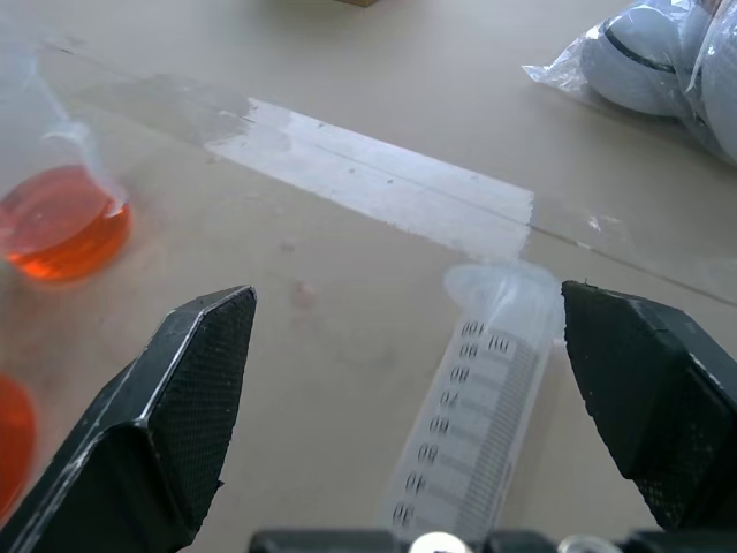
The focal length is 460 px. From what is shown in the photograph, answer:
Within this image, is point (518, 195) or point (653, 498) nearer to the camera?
point (653, 498)

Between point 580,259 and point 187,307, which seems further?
point 580,259

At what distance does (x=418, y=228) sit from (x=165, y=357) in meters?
0.154

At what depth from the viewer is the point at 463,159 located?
0.235m

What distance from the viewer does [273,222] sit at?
21.3 cm

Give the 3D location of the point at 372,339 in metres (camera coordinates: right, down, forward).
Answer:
(0.003, 0.024, 0.172)

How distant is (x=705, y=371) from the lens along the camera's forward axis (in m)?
0.061

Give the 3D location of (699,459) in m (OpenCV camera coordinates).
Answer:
(0.046, 0.025, 0.061)

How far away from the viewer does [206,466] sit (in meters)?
0.073

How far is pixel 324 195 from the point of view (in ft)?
0.728

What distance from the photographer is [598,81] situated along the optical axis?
0.808ft

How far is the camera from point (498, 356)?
153 mm

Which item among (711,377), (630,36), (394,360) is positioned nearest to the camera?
(711,377)

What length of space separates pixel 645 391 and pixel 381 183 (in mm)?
171

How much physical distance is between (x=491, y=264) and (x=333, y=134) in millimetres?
117

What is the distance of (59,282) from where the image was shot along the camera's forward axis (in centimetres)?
20.3

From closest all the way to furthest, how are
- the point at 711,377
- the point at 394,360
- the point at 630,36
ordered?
the point at 711,377, the point at 394,360, the point at 630,36

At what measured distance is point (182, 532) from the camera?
0.224ft

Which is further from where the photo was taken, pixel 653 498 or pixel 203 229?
pixel 203 229

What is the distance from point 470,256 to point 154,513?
0.511 ft

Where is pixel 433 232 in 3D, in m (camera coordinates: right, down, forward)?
(0.031, -0.020, 0.205)

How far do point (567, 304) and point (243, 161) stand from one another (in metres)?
0.188

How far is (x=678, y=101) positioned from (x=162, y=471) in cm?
27.3
